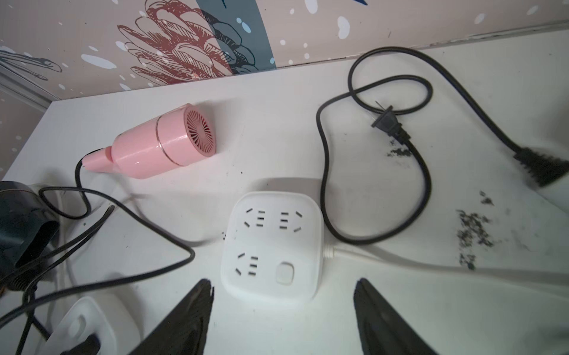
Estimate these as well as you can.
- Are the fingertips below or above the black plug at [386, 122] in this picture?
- below
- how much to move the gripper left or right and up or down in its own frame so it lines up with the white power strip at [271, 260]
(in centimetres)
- left by 1.2 centimetres, down by 6.2 centimetres
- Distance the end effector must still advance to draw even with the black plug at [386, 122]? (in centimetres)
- 15.9 centimetres
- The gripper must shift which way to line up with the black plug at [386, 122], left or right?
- right
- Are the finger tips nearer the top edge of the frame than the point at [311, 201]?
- no
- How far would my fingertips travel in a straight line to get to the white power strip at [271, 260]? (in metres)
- 0.094 metres
